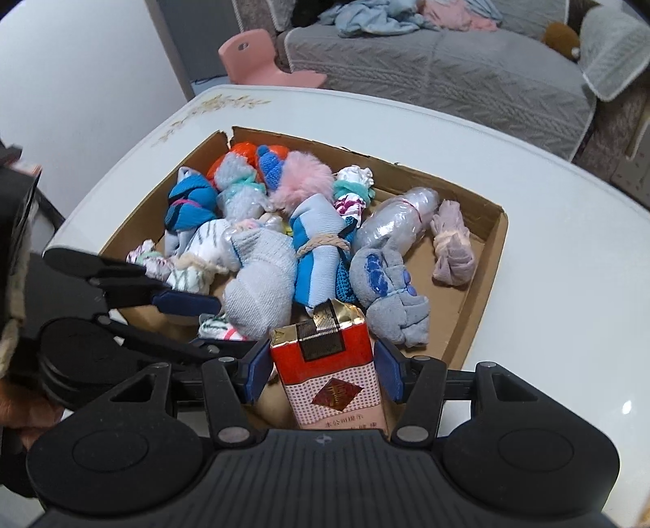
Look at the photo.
(1) Find a shallow cardboard box and give the pixel.
Solution: <494, 244>
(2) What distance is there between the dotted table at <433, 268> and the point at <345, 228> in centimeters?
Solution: Can't see any dotted table.
(3) What's the range from the camera to the point at <370, 314> in centimeters?
Solution: Approx. 17.9 cm.
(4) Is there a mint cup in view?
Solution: Nope.
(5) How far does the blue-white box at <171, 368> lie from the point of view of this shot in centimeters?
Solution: Not in the image.
(6) How much distance separates the camera from the point at <166, 185> in centimeters?
Solution: Approx. 24.4 cm.
